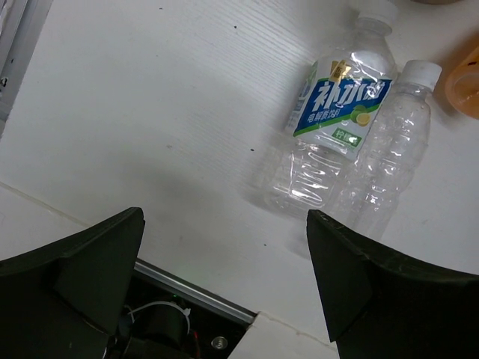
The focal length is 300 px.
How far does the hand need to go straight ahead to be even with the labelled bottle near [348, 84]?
Roughly 12.8 cm ahead of the tips.
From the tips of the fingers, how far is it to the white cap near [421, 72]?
roughly 22.6 cm
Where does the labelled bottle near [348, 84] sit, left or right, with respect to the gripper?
Right for the labelled bottle near [348, 84].
